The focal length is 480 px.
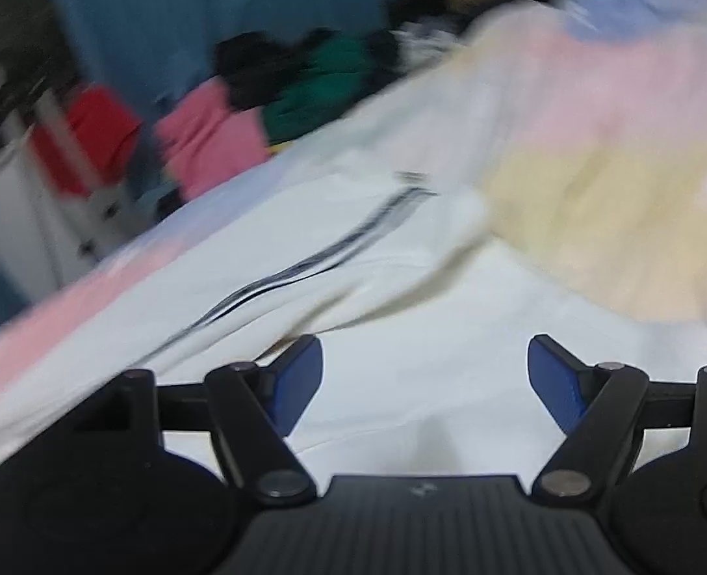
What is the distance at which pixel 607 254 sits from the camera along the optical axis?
288 mm

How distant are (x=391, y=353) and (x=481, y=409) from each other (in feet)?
0.25

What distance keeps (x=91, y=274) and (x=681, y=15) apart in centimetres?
90.1

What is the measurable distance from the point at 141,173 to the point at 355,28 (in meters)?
0.86

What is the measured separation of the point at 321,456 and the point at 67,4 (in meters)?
1.60

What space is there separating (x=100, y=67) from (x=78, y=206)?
18.84 inches

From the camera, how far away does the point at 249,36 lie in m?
1.40

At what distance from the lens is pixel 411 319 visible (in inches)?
12.83

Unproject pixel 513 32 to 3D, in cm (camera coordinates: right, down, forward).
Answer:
(21.5, -35.3, 57.8)

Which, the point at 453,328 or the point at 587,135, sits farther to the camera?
the point at 587,135

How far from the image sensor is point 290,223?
477mm

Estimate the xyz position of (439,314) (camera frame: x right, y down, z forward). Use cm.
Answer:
(5.7, 1.8, 31.7)

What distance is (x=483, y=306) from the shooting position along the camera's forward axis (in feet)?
1.00

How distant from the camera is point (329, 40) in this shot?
1.18m

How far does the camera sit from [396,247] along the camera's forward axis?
38.2cm

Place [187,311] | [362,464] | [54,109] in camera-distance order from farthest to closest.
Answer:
[54,109]
[187,311]
[362,464]

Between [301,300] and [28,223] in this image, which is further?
[28,223]

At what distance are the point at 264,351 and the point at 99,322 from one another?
0.902 feet

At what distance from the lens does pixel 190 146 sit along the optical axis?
127.4 cm

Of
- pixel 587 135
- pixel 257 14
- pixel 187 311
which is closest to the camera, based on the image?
pixel 587 135

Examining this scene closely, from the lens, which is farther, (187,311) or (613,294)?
(187,311)

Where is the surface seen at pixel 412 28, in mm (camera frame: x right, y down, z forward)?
(172, -828, 1394)

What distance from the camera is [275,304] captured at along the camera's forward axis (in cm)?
40.1
